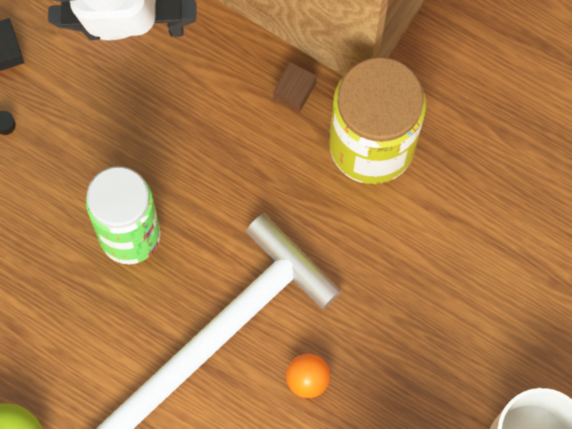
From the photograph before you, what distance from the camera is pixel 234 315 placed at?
1781 mm

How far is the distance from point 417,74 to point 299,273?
250mm

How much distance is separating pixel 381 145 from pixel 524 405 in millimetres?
298

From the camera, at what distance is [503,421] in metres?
1.778

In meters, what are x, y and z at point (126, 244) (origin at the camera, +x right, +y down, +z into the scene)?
(-0.153, 0.029, 1.735)

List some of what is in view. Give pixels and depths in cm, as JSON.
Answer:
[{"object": "hammer", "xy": [231, 319], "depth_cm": 178.0}, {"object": "ball", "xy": [307, 375], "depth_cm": 174.9}]

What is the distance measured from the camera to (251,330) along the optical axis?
71.00 inches

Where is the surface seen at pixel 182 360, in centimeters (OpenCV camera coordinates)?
(-10.1, 14.3, 176.9)

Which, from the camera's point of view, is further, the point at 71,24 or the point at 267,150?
the point at 267,150

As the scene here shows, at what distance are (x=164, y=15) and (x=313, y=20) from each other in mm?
314

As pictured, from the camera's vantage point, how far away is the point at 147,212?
5.557 feet

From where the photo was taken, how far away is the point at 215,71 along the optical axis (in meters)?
1.872

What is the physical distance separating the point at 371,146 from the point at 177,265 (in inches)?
9.71

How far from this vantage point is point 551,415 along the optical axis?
1.780 metres

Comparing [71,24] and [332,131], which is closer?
[71,24]

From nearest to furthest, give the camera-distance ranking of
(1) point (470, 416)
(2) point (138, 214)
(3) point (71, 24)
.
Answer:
1. (3) point (71, 24)
2. (2) point (138, 214)
3. (1) point (470, 416)

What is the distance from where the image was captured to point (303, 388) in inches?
68.99

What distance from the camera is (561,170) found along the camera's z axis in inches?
72.75
